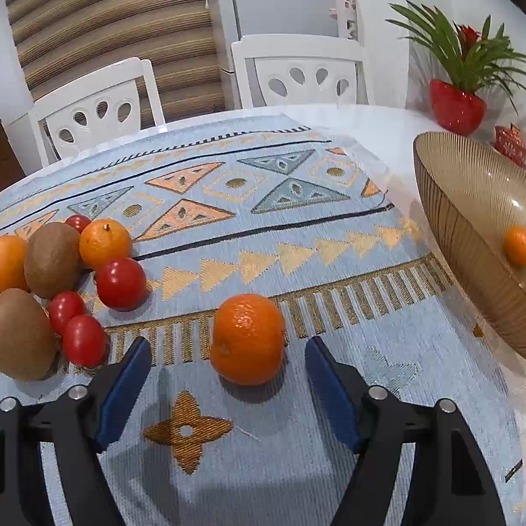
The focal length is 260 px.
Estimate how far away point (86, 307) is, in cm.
15.8
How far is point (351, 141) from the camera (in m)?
0.27
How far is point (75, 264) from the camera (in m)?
0.17
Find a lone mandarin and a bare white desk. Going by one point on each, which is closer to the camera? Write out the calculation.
Lone mandarin: pixel (248, 337), depth ≈ 10.1 cm
Bare white desk: pixel (366, 125), depth ≈ 35.2 cm
Compare the depths: 10.1 < 35.2
Closer: lone mandarin
